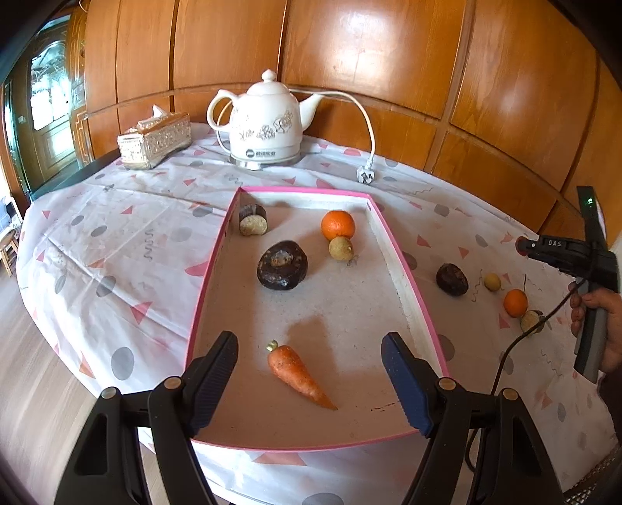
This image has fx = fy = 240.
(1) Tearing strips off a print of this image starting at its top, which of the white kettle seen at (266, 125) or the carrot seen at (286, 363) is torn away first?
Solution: the white kettle
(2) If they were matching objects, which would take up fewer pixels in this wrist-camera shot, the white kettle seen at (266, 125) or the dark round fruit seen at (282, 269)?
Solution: the white kettle
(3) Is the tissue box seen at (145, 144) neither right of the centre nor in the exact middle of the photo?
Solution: yes
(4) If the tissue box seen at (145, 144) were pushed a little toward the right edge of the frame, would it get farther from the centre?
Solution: no
